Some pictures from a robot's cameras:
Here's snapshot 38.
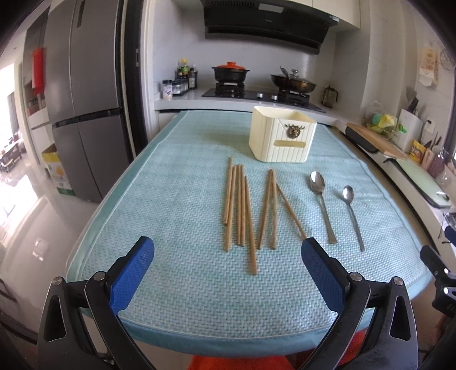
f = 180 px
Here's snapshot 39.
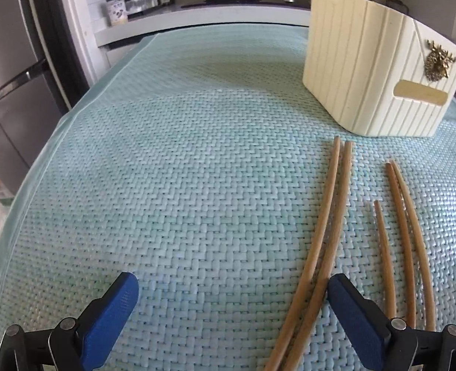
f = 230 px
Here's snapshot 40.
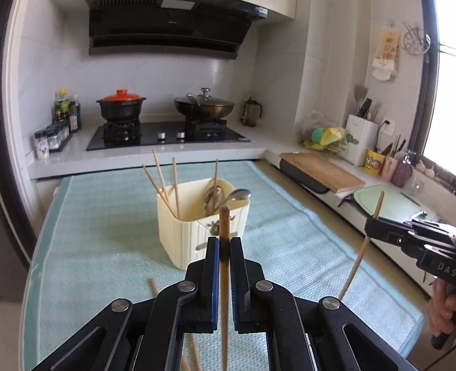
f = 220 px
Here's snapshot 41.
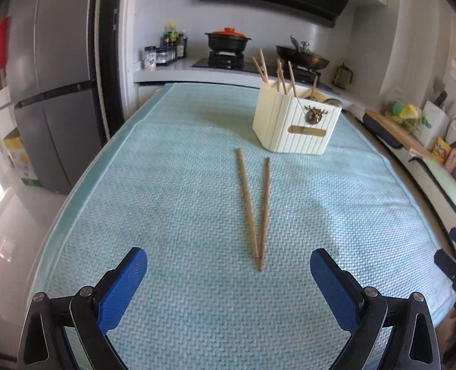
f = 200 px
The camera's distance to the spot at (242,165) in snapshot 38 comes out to 0.44 m.
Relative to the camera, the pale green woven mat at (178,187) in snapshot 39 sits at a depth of 0.16 m.
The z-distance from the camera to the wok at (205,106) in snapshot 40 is 0.95 m.
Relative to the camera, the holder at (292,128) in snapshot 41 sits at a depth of 0.37 m.
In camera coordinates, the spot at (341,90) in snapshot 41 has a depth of 1.02 m.
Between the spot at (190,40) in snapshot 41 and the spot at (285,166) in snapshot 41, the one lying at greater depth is the spot at (190,40) in snapshot 41.
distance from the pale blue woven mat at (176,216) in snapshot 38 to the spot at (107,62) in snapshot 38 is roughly 0.96 m
